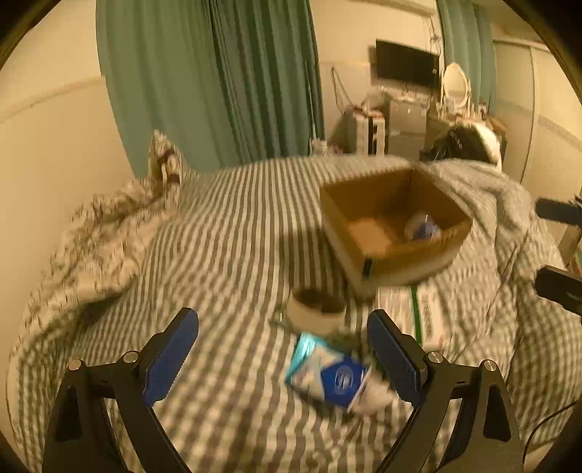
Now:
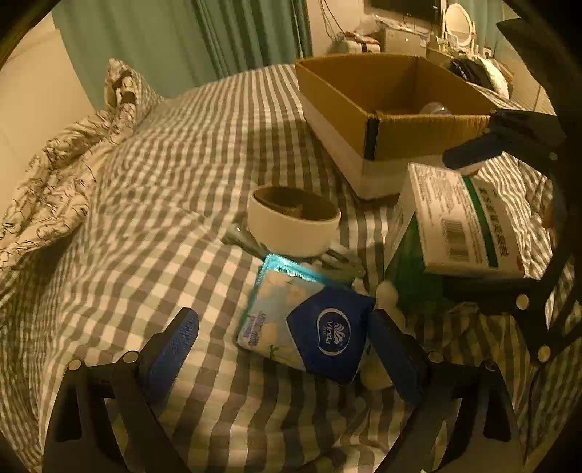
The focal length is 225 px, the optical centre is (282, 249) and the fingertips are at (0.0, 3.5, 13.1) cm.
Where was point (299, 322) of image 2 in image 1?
[322, 373]
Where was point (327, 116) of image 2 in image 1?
[340, 238]
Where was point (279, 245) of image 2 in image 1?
[308, 327]
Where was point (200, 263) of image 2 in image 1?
[261, 341]
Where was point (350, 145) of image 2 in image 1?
[354, 264]
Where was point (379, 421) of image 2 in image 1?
[368, 433]
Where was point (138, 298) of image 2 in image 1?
[228, 360]
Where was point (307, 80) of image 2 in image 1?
[327, 205]
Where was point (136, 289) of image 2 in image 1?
[226, 355]
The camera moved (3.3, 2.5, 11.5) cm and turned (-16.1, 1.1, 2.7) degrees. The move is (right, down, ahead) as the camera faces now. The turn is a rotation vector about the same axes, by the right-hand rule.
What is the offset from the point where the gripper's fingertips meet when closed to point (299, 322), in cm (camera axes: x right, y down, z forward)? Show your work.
Same point in image 1: (322, 373)
Lens distortion: too large to triangulate
Depth by eye: about 11.9 cm
Right of the camera: about 1.0 cm
Down from the camera: about 4.1 cm
From the fingertips = (right, down, depth) - fingertips = (1.0, 4.1, 11.9) - (0.0, 3.5, 13.1) = (1.0, 0.6, -1.2) cm
Is that point where the fingertips would close? yes
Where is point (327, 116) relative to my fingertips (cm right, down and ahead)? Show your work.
Same point in image 1: (340, 238)
Lens distortion: too large to triangulate
Depth by eye: about 19.2 cm
Right of the camera: about 4.5 cm
Down from the camera: about -13.2 cm
From the fingertips = (right, down, depth) - fingertips = (4.5, -13.2, 19.2) - (0.0, 3.5, 13.1) = (4.5, -16.7, 6.1) cm
Is that point where the fingertips would close? no
